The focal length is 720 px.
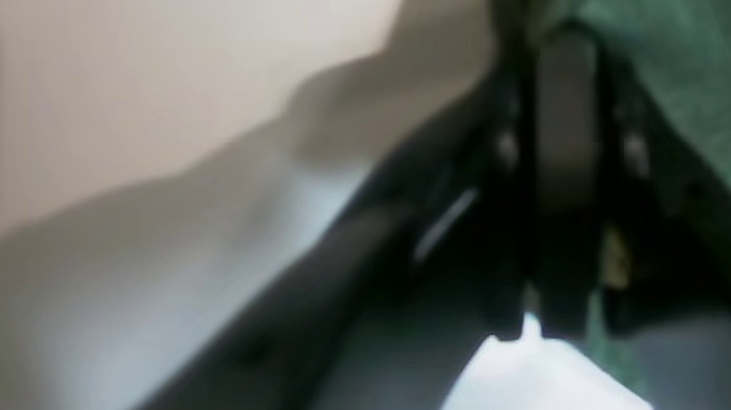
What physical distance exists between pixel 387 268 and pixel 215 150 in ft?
0.180

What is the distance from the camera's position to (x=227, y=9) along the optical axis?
11.6cm

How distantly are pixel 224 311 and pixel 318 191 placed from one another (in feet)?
0.080

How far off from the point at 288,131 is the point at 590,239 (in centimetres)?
5.4

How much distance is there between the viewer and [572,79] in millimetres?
98

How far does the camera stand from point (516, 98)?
0.319ft

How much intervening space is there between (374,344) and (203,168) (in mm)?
58

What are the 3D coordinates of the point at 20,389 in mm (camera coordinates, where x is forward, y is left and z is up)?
(128, 50, -27)

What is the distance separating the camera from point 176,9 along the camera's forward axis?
0.378 feet

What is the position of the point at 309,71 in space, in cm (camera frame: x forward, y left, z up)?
(12.0, 0.9, 2.2)

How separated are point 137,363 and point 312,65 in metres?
0.054

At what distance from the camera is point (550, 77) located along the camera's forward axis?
9.9 centimetres

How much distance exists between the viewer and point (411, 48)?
0.398ft

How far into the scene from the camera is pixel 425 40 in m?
0.121

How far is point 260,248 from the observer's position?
127 mm

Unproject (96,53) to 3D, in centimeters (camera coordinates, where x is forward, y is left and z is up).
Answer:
(11.6, 3.8, 2.3)

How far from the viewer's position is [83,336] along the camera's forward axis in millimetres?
127

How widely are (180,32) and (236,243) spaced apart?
0.035m
